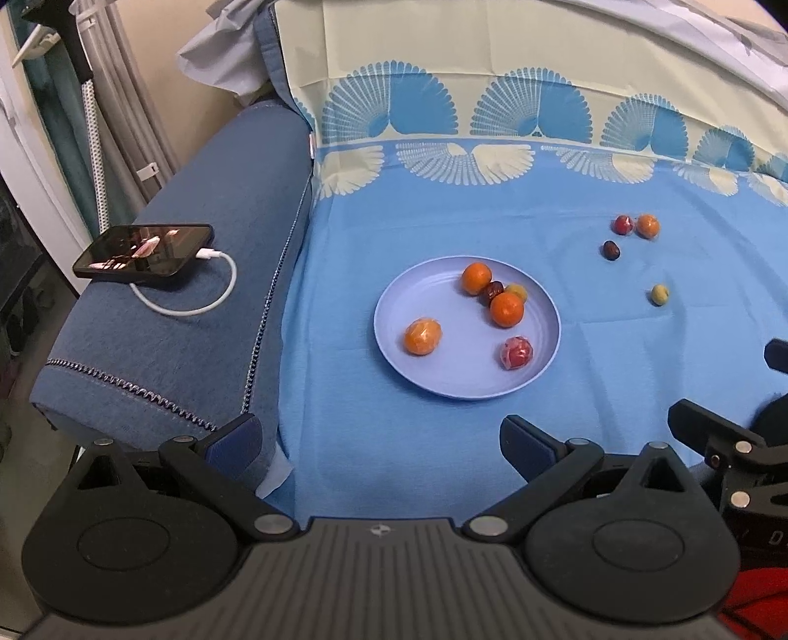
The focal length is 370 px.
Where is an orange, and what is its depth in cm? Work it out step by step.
Position in the image: (507, 309)
Opposite edges: (494, 297), (519, 321)
Apparent span = sqrt((519 - 494)^2 + (321 - 297)^2) = 35 px
Real span ≈ 3.7 cm
Distance from the camera = focal length * real span / apparent span = 370 * 3.7 / 35 = 39.1 cm
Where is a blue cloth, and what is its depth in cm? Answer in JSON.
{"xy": [373, 445], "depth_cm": 31.7}
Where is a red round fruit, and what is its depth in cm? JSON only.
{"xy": [515, 352], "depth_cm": 33.5}
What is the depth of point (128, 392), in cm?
21.3
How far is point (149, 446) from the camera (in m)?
0.206
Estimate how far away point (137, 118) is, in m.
0.671
